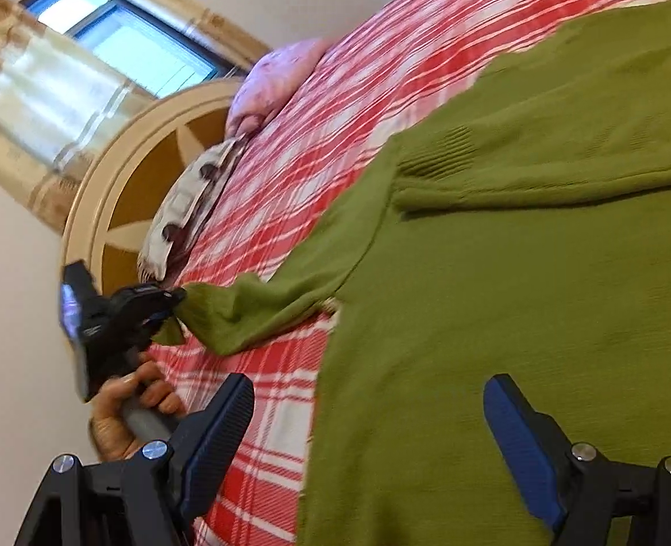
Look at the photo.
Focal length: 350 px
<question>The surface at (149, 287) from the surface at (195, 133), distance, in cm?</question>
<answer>145.4 cm</answer>
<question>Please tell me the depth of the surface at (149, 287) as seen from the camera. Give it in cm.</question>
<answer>31.7 cm</answer>
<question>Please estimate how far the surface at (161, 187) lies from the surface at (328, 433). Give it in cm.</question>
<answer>147.0 cm</answer>
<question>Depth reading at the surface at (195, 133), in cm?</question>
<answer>150.6 cm</answer>
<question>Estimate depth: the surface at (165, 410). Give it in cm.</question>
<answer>26.0 cm</answer>
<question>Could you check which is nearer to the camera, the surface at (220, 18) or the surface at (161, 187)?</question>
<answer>the surface at (161, 187)</answer>
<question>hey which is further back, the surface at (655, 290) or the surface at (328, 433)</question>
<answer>the surface at (328, 433)</answer>
